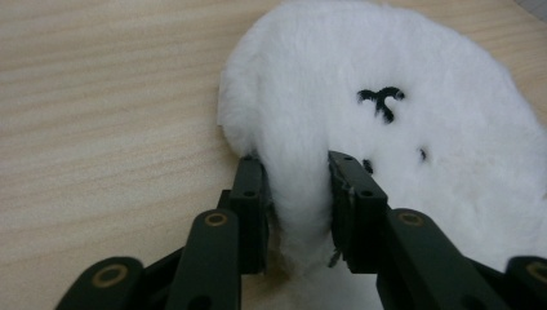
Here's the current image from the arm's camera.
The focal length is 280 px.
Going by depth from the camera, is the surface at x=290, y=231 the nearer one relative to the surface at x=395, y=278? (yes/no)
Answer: No
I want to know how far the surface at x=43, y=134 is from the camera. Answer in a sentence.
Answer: The distance between the lens and the surface at x=43, y=134 is 3.9 in.
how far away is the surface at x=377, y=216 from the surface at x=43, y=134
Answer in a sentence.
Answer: The actual distance between the surface at x=43, y=134 and the surface at x=377, y=216 is close to 4.5 in.
